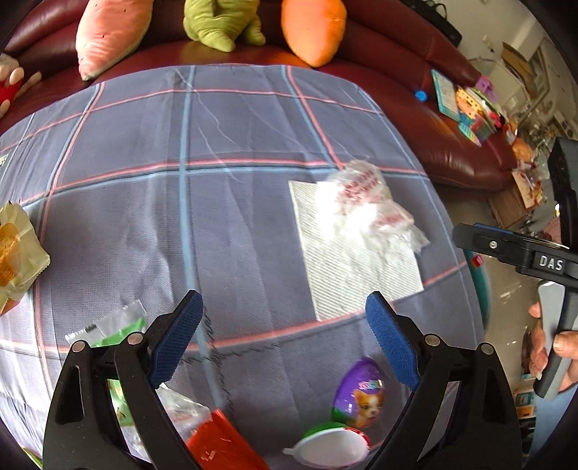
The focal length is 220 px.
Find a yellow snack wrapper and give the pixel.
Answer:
[14, 253]

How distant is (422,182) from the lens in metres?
0.30

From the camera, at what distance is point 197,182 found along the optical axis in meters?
0.19

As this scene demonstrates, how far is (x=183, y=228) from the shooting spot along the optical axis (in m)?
0.17

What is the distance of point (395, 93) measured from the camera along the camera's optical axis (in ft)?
2.09

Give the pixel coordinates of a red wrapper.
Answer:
(220, 445)

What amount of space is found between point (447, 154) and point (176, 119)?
81.0cm

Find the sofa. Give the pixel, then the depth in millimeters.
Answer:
(436, 141), 566 millimeters

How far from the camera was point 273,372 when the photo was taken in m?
0.14

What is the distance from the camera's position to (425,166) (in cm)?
56.2

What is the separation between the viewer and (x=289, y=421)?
5.04 inches

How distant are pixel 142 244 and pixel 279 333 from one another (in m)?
0.13

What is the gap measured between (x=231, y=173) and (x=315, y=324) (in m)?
0.16

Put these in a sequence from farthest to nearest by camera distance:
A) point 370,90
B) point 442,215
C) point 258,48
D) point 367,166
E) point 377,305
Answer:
point 370,90, point 258,48, point 442,215, point 367,166, point 377,305

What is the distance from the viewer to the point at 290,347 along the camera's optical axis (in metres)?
0.16

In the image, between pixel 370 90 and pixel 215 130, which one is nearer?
pixel 215 130

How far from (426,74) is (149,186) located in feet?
4.59

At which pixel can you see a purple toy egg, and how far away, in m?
(359, 392), 0.135 m

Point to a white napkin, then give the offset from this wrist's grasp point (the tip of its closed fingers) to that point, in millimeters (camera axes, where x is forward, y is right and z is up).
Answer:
[358,268], offset (70, 72, 4)

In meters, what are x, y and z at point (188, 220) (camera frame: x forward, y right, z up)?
(0.175, -0.079, 0.012)

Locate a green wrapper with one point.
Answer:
(112, 329)

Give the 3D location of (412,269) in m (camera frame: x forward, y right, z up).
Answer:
(0.219, 0.147, -0.039)

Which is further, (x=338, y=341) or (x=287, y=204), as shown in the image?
(x=287, y=204)
